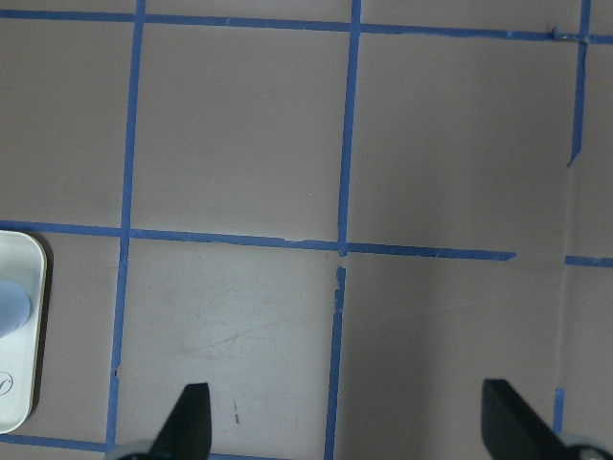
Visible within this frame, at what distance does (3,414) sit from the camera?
0.490 m

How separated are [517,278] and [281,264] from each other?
0.838 feet

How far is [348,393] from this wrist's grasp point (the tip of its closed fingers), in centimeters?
34.4

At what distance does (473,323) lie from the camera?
1.566 feet

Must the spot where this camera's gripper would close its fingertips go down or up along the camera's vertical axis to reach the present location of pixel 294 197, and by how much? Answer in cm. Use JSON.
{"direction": "up", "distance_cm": 9.3}

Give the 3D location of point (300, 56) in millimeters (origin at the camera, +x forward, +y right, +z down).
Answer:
(487, -12, -190)

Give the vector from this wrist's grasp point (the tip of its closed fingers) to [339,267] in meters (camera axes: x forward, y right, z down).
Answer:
(0.323, 0.020, -0.017)

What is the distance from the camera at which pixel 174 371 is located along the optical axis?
1.605 ft

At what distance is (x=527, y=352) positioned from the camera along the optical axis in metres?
0.475

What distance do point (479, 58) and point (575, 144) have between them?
13.8cm

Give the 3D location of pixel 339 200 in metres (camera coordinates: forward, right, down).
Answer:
(0.484, 0.031, -0.031)

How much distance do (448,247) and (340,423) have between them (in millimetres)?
224

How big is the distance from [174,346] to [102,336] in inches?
3.21

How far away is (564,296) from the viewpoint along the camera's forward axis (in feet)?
1.555

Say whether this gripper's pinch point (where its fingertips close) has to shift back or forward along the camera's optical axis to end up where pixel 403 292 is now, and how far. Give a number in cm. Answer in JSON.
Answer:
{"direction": "forward", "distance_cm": 32.0}

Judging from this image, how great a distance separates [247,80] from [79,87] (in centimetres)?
18.9

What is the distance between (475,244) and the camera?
47.8 cm

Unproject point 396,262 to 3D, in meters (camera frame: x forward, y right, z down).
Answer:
(0.481, 0.093, 0.036)

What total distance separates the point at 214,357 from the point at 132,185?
211mm

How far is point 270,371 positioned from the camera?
1.592ft

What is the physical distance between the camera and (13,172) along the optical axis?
497 mm

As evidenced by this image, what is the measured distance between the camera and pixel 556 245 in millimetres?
475
